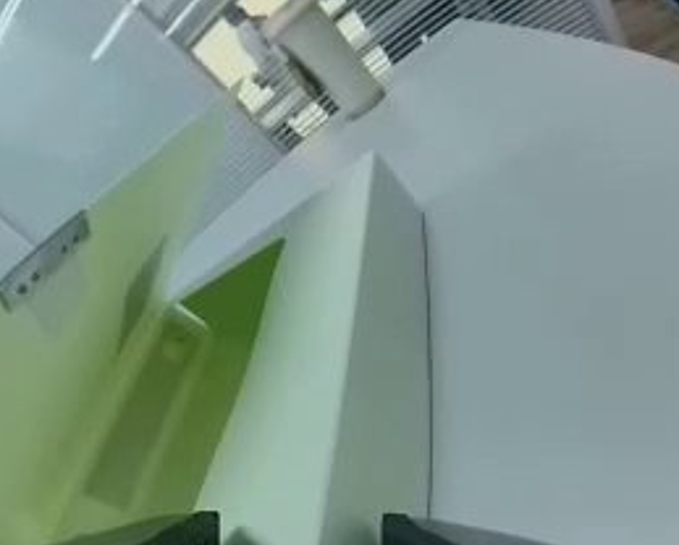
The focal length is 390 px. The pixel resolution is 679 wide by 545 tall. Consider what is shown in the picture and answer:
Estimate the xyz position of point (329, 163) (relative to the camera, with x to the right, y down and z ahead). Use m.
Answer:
(-0.012, -0.137, 0.496)

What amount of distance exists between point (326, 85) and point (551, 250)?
1.485ft

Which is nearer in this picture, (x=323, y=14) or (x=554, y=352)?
(x=554, y=352)

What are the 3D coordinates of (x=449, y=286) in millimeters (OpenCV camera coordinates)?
(55, 7, 197)

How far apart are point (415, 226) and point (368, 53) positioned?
102.2 centimetres

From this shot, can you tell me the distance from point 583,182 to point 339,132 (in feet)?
1.43

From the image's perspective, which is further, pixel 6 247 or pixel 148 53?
pixel 6 247

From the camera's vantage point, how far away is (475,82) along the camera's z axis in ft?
1.19

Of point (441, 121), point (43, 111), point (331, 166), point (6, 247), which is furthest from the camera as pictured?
point (6, 247)

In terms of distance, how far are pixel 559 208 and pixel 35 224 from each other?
5.804 ft

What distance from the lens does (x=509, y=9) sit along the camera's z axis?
990 mm

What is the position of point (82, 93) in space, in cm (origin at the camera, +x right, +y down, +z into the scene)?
(-80.7, -60.3, 108.5)

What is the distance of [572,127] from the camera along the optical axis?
0.22 metres

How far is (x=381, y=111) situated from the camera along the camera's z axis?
19.77 inches

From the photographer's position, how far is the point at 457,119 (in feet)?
1.08

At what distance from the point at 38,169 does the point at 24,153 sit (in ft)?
0.25

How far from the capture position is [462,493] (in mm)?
119

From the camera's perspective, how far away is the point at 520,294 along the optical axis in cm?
16.4

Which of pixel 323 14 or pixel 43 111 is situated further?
pixel 43 111

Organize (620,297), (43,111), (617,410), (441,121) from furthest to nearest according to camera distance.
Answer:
(43,111) → (441,121) → (620,297) → (617,410)

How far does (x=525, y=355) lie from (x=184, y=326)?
24.0cm

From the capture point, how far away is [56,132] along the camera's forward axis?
1149 mm

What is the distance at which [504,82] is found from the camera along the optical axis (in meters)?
0.32
